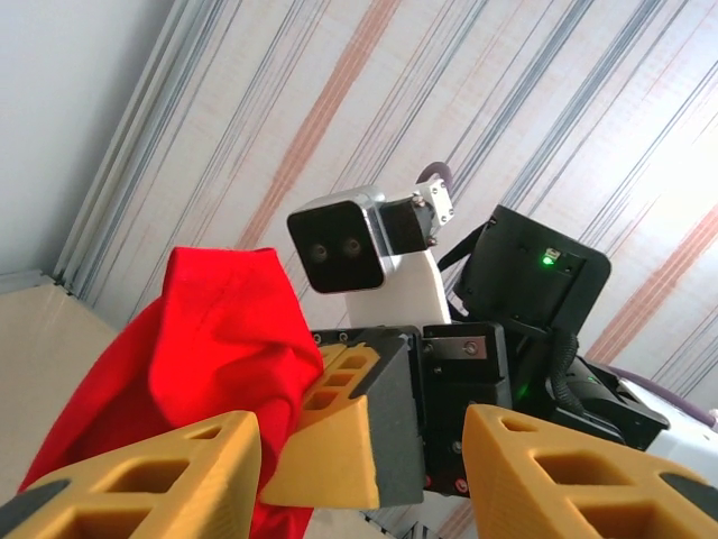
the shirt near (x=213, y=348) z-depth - 12.1 cm
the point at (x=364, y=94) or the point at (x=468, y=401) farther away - The point at (x=364, y=94)
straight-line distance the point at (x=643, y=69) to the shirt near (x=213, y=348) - 65.6 cm
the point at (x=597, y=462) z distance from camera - 6.9 cm
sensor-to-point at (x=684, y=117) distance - 55.0 cm
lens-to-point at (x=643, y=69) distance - 55.3 cm
